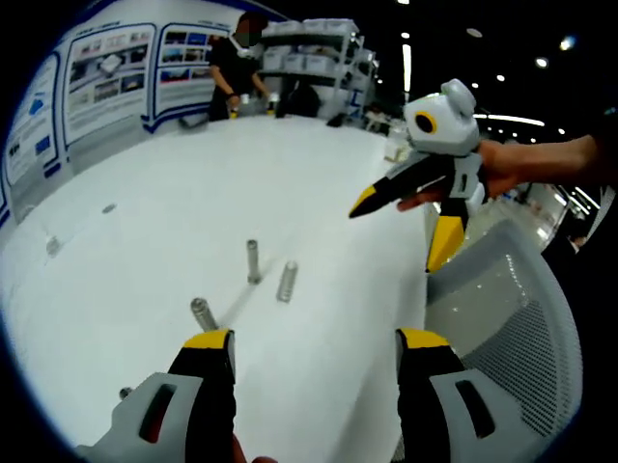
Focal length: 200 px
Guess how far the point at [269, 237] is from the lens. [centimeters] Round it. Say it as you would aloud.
Twenty-nine centimetres
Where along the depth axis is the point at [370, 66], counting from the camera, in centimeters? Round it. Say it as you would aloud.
Two hundred twenty-six centimetres
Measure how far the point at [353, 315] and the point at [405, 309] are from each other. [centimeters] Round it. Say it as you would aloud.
Seven centimetres
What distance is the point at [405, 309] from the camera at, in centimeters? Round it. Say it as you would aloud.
Twenty-three centimetres
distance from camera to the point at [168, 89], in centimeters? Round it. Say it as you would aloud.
One hundred twenty-nine centimetres
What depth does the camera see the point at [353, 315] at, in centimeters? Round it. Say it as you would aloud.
Twenty-one centimetres
